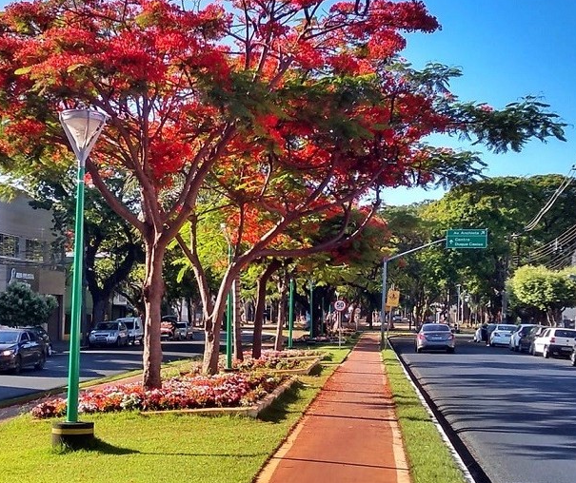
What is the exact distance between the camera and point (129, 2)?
1564 cm

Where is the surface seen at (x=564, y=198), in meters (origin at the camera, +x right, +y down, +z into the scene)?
(18.79, -2.99, 72.97)

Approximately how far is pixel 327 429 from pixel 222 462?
428 cm

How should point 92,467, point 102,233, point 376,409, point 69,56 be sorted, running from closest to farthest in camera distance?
point 92,467, point 69,56, point 376,409, point 102,233

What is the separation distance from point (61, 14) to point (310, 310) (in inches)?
1738

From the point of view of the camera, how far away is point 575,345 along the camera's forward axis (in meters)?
44.0

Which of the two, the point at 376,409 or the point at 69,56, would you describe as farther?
the point at 376,409

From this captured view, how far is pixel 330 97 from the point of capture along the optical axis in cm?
1640

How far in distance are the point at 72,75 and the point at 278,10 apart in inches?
149

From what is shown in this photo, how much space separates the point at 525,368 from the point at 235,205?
17617 mm

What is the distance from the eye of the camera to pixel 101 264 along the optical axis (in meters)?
56.4

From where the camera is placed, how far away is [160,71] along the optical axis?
14.6m

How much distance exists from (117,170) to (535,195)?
12.9 m

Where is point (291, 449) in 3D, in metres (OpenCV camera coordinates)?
(0.04, 2.49, 12.81)

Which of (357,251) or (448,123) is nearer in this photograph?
(448,123)

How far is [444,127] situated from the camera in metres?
18.9

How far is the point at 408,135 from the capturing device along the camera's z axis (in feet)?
63.5

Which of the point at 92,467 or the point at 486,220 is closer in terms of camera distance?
the point at 92,467

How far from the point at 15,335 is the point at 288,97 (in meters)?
19.6

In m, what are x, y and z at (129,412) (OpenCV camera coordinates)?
(-2.41, 2.60, 16.11)

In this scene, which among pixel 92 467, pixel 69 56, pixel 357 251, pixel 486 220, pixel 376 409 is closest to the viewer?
pixel 92 467

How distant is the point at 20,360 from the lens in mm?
32058

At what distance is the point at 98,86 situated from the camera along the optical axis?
14785mm
